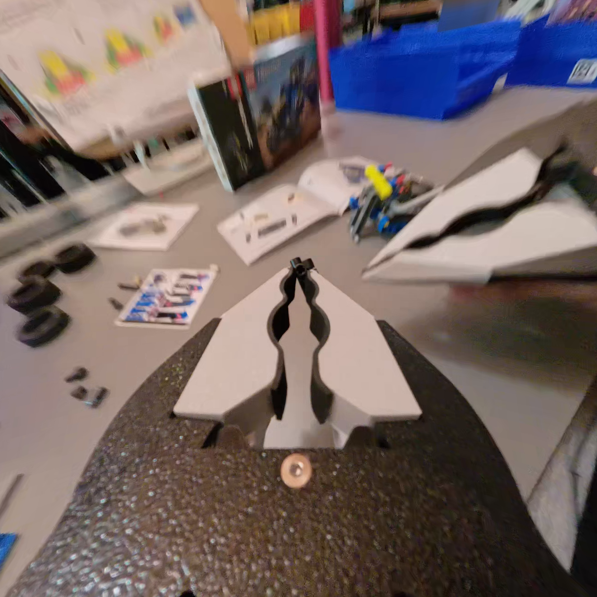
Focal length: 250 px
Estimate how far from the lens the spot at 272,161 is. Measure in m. 0.426 m from the camera.
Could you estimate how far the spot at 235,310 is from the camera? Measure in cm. Close to 10.1 cm.
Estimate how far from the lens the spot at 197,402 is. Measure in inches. Approximately 2.6 in.
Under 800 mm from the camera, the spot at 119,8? Yep
